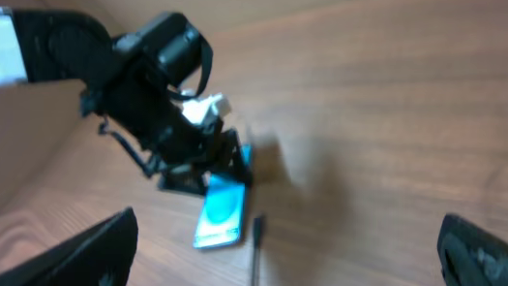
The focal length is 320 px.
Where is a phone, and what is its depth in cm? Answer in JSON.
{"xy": [221, 219], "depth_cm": 38.4}
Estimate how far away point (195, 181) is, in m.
0.394
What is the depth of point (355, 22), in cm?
55.1
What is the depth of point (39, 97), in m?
0.808
